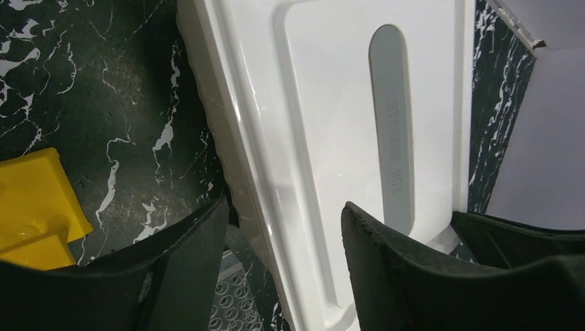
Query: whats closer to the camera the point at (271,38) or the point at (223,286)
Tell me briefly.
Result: The point at (271,38) is closer to the camera.
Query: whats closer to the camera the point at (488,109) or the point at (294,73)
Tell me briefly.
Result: The point at (294,73) is closer to the camera.
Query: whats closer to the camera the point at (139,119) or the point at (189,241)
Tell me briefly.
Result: The point at (189,241) is closer to the camera.
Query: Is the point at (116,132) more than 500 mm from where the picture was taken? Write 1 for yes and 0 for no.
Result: 0
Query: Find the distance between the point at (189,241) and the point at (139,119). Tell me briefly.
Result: About 209 mm.
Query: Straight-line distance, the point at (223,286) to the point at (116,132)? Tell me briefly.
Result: It's about 203 mm.
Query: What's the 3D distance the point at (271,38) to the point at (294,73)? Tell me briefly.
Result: They're about 22 mm apart.
